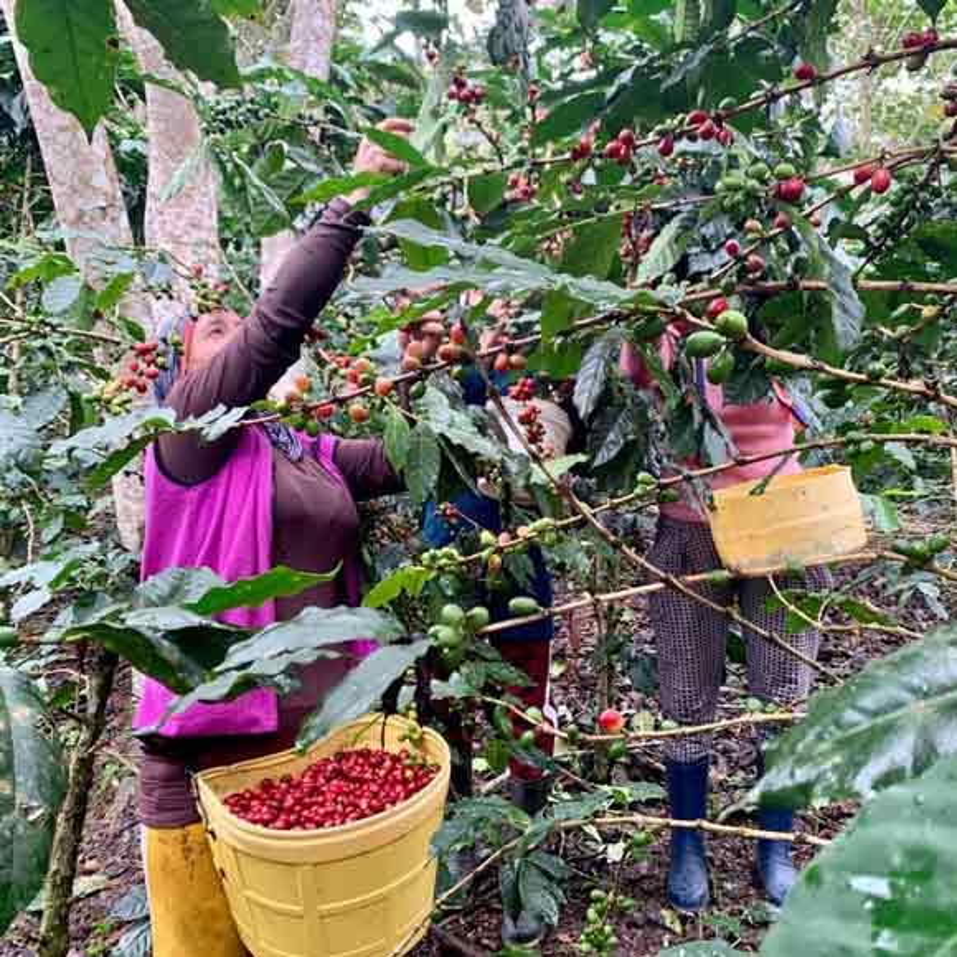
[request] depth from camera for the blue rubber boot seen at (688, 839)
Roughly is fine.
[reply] Roughly 284 centimeters.
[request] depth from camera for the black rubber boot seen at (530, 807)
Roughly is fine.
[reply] Roughly 294 centimeters.
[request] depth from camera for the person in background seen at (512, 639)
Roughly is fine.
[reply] Roughly 292 centimeters.
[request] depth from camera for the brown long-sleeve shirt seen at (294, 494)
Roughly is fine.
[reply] Roughly 253 centimeters.
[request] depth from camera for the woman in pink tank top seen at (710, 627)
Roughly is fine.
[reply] Roughly 282 centimeters.
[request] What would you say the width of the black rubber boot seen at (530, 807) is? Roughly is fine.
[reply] Roughly 10 centimeters.
